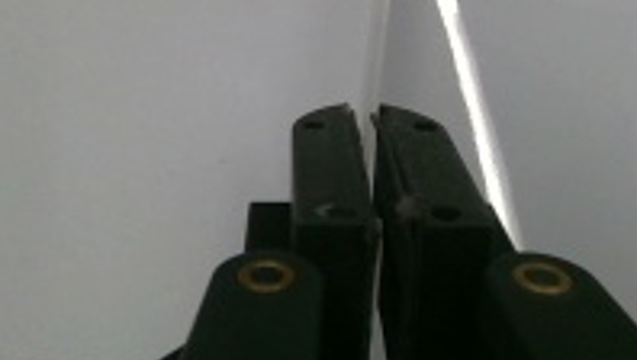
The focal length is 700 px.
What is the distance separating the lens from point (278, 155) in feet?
0.424

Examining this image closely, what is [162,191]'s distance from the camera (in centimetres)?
12.6

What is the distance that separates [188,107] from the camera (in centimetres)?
13.2

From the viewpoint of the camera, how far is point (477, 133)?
13.2 centimetres

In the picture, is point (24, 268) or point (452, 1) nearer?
point (24, 268)

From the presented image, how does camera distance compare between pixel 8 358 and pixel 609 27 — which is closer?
pixel 8 358

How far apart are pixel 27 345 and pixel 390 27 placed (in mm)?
89

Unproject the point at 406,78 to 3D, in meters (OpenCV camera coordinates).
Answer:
(0.017, -0.020, 0.134)

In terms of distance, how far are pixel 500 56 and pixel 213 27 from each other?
0.188ft

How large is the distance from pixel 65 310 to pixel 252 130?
0.148ft

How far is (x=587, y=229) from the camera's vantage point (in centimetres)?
12.6

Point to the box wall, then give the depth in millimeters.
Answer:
[384, 1], 136 millimeters

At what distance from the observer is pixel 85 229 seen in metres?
0.123

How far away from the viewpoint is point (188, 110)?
5.19 inches

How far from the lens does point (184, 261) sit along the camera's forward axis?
0.400ft

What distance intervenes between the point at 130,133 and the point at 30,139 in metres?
0.019

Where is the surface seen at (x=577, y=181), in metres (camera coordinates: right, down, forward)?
(0.047, 0.000, 0.129)
